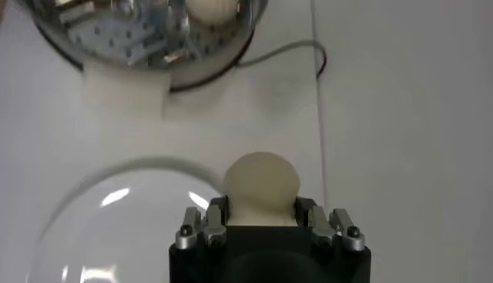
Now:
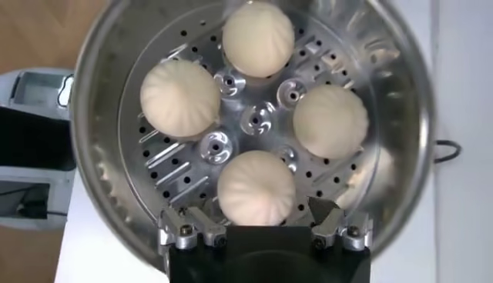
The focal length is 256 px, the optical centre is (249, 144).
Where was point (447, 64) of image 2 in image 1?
out of view
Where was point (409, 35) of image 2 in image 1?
out of view
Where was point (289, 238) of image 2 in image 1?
on the gripper
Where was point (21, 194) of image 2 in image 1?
out of view
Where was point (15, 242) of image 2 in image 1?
out of view
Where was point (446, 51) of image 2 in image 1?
out of view
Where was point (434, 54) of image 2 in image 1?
out of view
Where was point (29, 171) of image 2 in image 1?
out of view
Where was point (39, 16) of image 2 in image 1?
out of view
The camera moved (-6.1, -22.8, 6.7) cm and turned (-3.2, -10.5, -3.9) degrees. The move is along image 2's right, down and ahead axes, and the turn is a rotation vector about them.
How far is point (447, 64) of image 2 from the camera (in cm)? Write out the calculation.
Match in image 1: out of view, so can't triangulate
Estimated depth ≈ 45.8 cm
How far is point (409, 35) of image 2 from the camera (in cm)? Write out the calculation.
Match in image 1: out of view, so can't triangulate
Estimated depth ≈ 23.1 cm
